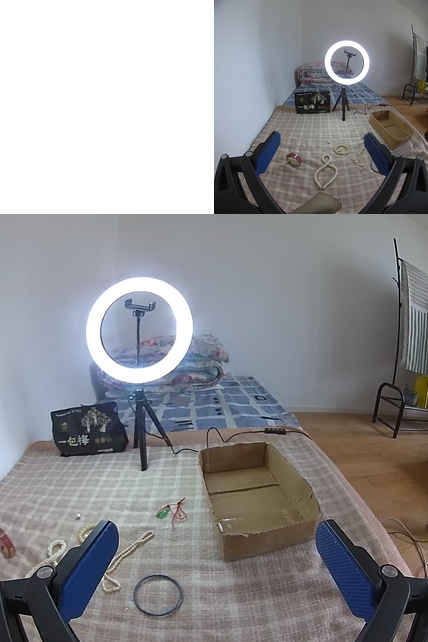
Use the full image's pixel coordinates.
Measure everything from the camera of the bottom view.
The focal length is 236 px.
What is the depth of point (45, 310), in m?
0.637
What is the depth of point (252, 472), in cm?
53.5
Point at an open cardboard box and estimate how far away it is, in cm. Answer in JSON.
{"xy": [260, 497], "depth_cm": 45.3}
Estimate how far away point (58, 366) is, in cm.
81.8
